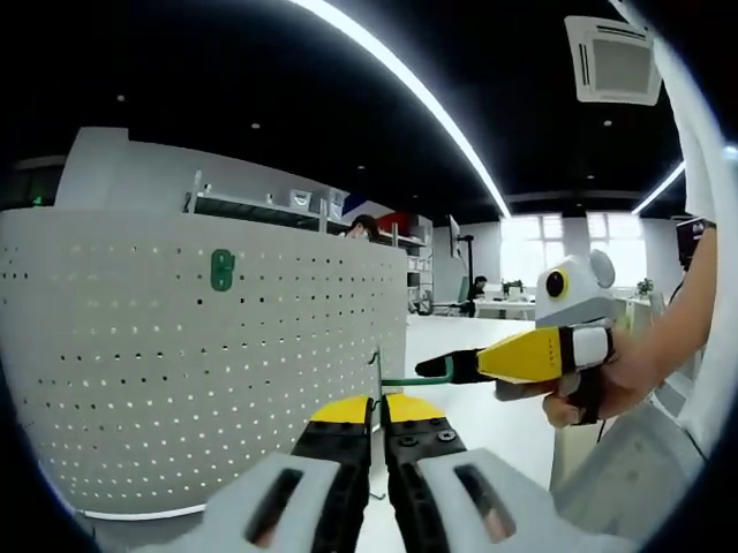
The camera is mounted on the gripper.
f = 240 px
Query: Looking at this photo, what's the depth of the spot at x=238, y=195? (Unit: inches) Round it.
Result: 96in
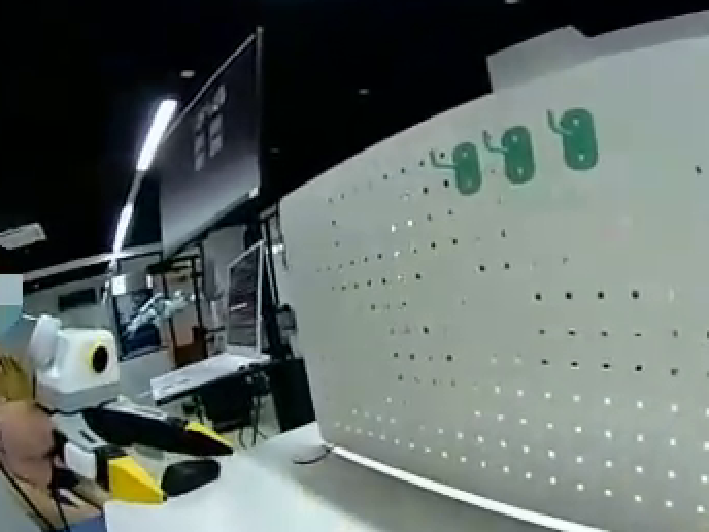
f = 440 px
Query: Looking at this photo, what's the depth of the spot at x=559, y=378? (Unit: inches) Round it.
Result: 12in
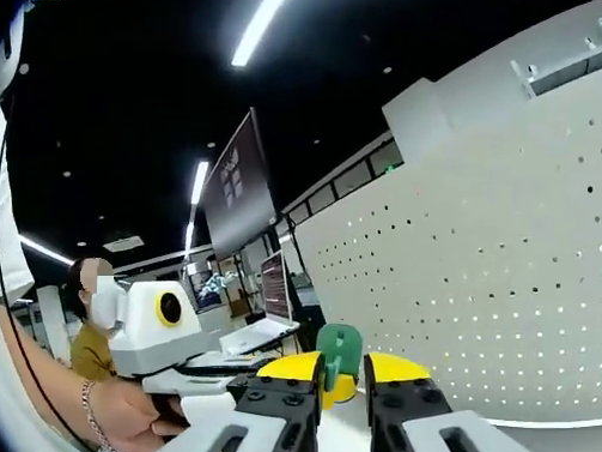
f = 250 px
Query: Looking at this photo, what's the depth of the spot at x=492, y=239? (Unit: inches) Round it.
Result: 8in
